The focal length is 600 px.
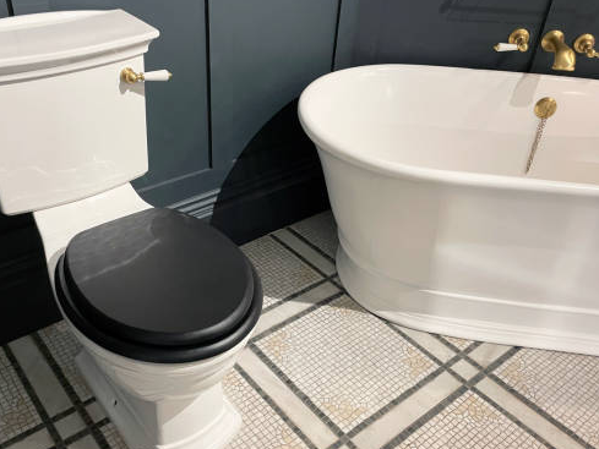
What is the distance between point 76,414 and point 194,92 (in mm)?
929

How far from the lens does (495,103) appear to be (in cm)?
205

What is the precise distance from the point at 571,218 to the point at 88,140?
1176mm

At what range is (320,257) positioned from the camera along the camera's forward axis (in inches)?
81.3

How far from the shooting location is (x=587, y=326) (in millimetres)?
1733

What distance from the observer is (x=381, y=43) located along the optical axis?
6.93 feet

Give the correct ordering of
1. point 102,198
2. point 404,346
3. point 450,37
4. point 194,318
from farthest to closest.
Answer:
point 450,37 > point 404,346 > point 102,198 > point 194,318

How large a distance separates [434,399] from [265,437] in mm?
458

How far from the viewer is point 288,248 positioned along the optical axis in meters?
2.10

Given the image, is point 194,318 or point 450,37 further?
point 450,37

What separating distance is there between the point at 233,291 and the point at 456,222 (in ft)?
2.16

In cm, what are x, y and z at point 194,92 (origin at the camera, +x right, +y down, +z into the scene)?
(-30, -38, 173)

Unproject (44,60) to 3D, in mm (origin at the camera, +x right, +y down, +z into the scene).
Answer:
(-507, -326, 1186)

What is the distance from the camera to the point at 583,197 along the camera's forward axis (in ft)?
4.85

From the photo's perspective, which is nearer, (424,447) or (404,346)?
(424,447)

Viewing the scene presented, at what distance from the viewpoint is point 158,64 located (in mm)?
1617

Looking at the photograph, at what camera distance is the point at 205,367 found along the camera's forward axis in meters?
1.16

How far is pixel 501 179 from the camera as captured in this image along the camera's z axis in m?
1.47

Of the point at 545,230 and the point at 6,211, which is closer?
the point at 6,211

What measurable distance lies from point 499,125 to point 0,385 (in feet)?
5.67

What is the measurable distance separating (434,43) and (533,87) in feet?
1.18

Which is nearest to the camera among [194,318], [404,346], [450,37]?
[194,318]

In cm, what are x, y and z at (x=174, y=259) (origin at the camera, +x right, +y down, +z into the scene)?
(-26, 8, 127)
